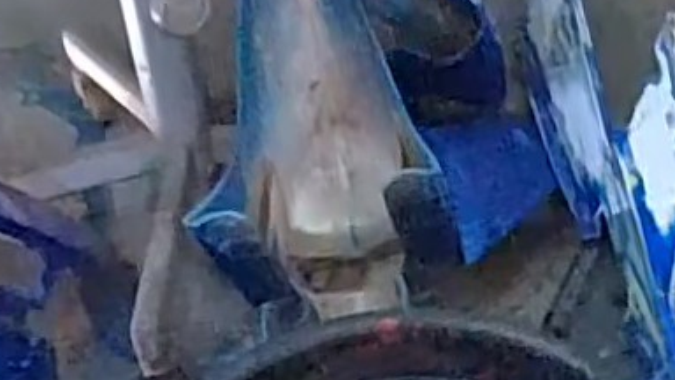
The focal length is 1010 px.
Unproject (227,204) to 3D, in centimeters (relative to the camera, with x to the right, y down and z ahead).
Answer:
(-9.7, 1.3, 90.8)

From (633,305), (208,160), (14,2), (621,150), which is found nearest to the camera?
(633,305)

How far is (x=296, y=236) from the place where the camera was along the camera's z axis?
947 mm

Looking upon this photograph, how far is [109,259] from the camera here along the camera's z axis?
1.051 m

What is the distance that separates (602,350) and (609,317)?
31 millimetres

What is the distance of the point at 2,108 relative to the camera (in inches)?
51.50

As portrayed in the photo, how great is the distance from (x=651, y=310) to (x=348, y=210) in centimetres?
30.5

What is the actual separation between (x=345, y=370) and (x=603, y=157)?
1.241 feet

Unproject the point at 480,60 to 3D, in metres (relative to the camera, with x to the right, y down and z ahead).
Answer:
(0.140, -0.126, 0.972)

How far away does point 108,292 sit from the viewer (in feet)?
3.377

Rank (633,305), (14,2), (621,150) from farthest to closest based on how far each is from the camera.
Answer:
(14,2)
(621,150)
(633,305)

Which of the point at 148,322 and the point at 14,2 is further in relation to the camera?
the point at 14,2

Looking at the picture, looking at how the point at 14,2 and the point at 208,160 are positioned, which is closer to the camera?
the point at 208,160

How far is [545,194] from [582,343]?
0.586 ft

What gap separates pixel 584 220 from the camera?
927 millimetres

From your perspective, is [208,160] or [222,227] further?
[208,160]

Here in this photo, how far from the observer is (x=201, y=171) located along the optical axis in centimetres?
99.0

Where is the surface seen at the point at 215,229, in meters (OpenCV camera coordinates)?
(-0.099, 0.032, 0.837)

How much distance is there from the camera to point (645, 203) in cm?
84.0

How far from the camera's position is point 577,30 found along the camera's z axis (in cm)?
106.5

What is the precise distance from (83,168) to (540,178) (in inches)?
18.48

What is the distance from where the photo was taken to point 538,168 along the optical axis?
998 mm

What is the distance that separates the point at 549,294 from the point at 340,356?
339 mm
